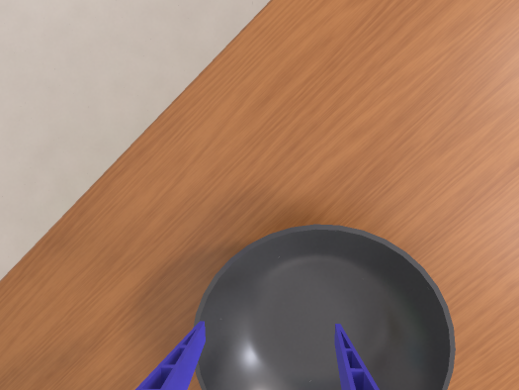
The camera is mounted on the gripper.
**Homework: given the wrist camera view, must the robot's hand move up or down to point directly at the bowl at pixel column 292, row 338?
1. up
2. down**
2

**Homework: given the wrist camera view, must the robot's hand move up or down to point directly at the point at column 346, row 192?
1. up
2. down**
1

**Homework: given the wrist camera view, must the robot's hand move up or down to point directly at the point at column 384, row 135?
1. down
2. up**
2

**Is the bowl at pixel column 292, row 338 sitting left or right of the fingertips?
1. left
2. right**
2

